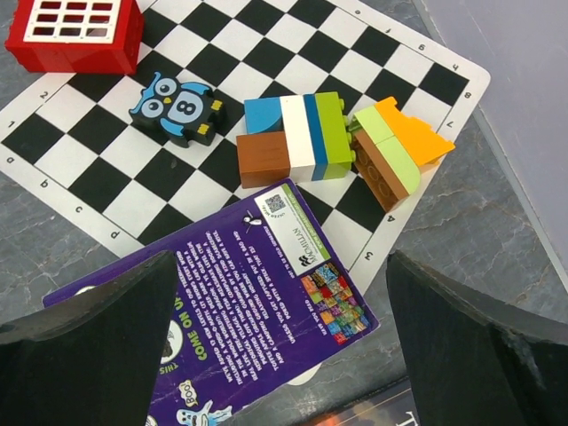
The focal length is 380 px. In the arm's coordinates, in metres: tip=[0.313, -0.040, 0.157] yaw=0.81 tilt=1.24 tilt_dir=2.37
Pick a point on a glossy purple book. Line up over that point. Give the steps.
Glossy purple book: at (266, 302)
Going straight down, the gripper lands at: (275, 301)
Gap right in the picture ≈ -0.006 m
Gap up in the picture ≈ -0.001 m
Picture right, in the arm's axes = (cos(yaw), sin(yaw)) = (cos(0.81), sin(0.81)) = (0.689, 0.724)
Picture up, in the arm's axes = (-sin(yaw), cos(yaw)) = (-0.724, 0.689)
Move = gap right × picture right + gap up × picture up = -0.006 × (0.689, 0.724) + (-0.001) × (-0.724, 0.689) = (-0.003, -0.005) m
Target = tip + move = (0.313, -0.040) + (-0.003, -0.005) = (0.310, -0.045) m
Distance to move = √((-0.003)² + (-0.005)²) = 0.006 m
Lined up to begin with (within 0.02 m)? 0.006 < 0.02, so yes
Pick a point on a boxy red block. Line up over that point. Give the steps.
Boxy red block: at (75, 35)
Going straight down, the gripper lands at: (275, 301)
Gap right in the picture ≈ -0.170 m
Gap up in the picture ≈ 0.214 m
Picture right, in the arm's axes = (cos(yaw), sin(yaw)) = (cos(0.81), sin(0.81)) = (0.689, 0.724)
Picture up, in the arm's axes = (-sin(yaw), cos(yaw)) = (-0.724, 0.689)
Move = gap right × picture right + gap up × picture up = -0.170 × (0.689, 0.724) + 0.214 × (-0.724, 0.689) = (-0.272, 0.024) m
Target = tip + move = (0.313, -0.040) + (-0.272, 0.024) = (0.041, -0.016) m
Distance to move = √((-0.272)² + 0.024²) = 0.273 m
Lined up to begin with (within 0.02 m)? 0.273 ≥ 0.02, so no
